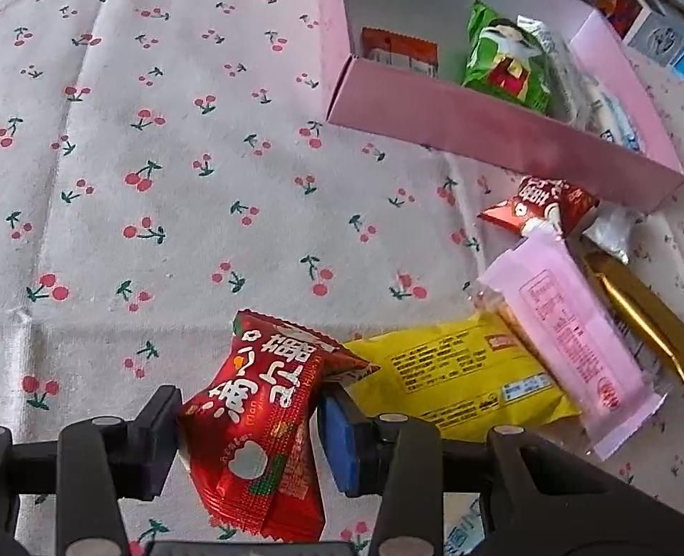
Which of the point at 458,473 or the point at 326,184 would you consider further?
the point at 326,184

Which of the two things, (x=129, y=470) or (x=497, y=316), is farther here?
(x=497, y=316)

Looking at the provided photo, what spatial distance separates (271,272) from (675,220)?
0.32 meters

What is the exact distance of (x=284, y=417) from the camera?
0.425ft

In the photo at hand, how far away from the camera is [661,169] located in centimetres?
29.5

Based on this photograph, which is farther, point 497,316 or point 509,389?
point 497,316

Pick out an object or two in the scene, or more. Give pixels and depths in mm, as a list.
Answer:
- red snack packet [264, 431]: 128 mm
- pink box [489, 117]: 264 mm
- green packet [506, 60]: 273 mm

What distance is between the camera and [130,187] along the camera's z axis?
21.7 centimetres

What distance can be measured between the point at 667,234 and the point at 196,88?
33.1 cm

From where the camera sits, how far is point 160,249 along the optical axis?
8.16 inches

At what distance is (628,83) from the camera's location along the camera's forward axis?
0.36 meters

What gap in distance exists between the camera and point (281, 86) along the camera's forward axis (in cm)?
27.3

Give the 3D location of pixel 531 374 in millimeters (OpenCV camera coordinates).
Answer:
(74, 37, 195)

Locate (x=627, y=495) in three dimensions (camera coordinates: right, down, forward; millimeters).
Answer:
(48, 34, 72)

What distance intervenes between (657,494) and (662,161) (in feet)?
0.73

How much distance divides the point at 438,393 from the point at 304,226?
9.5 centimetres

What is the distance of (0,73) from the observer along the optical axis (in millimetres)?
225

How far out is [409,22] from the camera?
34.6 cm
